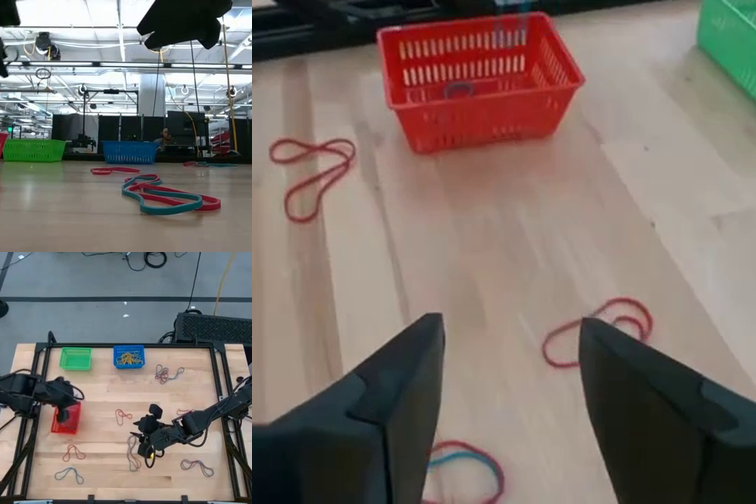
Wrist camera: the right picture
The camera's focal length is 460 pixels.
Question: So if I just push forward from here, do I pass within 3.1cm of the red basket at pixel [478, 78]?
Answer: no

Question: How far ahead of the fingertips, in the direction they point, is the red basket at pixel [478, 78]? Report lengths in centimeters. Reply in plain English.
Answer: Projected onto the approach axis, the distance from the fingertips to the red basket at pixel [478, 78] comes to 37.2cm.

